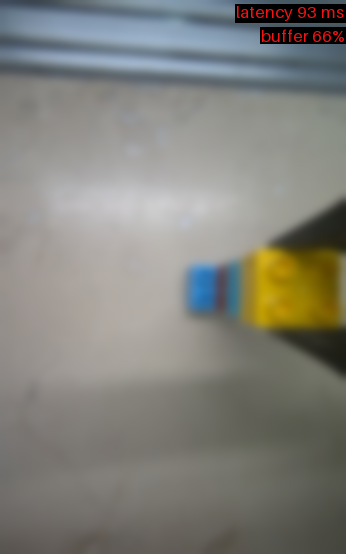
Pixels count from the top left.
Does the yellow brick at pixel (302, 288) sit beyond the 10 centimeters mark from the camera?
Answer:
no
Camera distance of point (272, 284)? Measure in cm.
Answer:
7 centimeters
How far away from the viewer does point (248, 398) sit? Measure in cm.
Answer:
15 centimeters
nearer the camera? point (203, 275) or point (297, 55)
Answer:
point (203, 275)
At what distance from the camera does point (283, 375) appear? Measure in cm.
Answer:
16 centimeters
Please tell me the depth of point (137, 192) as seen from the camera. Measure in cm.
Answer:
15 centimeters
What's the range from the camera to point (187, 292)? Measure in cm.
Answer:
14 centimeters
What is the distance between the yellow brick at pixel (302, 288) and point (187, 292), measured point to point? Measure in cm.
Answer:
8 centimeters
